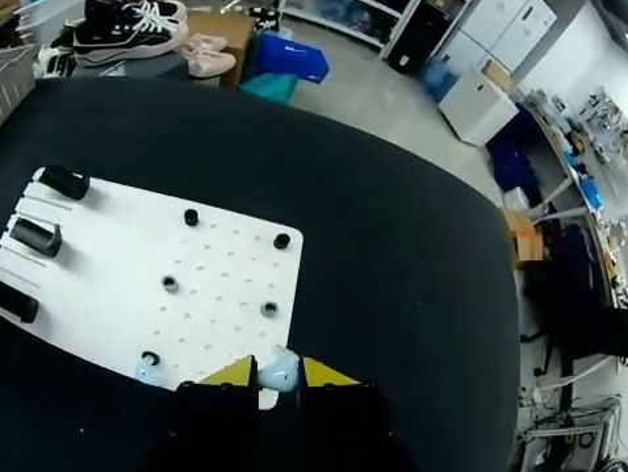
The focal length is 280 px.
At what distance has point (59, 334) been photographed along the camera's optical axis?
0.138m

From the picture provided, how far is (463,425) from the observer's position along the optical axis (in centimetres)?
23.3

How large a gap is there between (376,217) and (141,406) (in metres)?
0.294

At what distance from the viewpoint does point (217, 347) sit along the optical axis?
186mm

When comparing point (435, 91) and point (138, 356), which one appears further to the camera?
point (435, 91)

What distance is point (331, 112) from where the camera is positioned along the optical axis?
1.630m

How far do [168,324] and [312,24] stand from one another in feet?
10.683

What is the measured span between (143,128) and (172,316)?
0.215 meters

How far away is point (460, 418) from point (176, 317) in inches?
12.52

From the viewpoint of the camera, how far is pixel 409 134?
1864 millimetres

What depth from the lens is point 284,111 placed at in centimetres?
33.7

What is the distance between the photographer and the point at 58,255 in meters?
0.161

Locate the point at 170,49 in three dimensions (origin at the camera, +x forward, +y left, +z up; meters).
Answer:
(0.498, 0.330, 0.469)

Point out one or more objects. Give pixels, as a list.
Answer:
- small pale earbud [279,368]

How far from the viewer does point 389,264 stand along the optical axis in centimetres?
28.5

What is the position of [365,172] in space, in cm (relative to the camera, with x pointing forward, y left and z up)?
(33.5, -6.5, 7.8)

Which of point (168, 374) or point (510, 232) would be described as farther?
point (510, 232)

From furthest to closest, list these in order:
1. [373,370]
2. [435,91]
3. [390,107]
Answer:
[435,91], [390,107], [373,370]
